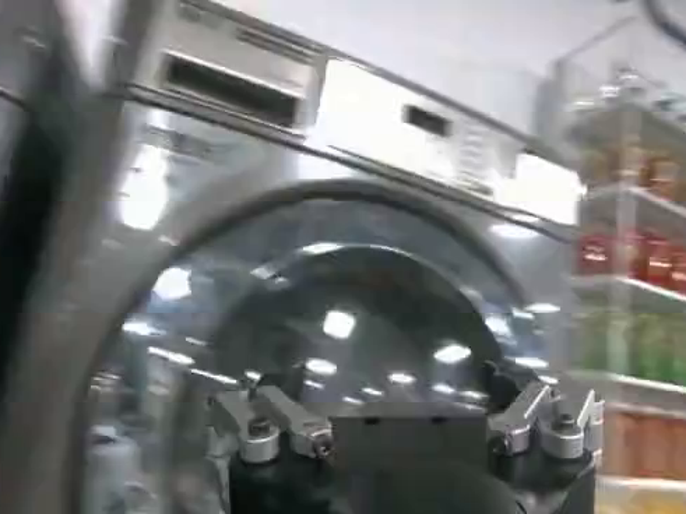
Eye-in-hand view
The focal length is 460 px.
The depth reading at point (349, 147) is 0.549 meters.
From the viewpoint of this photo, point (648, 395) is 1.700 meters away.
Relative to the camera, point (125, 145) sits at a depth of 0.473 meters.
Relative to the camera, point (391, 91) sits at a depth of 0.579 meters.
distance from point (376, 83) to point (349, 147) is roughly 0.094 meters
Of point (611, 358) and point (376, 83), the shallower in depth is point (376, 83).
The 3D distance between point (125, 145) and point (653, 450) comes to 2.026 meters.
